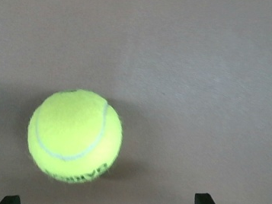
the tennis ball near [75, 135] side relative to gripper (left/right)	left
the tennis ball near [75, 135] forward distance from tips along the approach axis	1.1 in
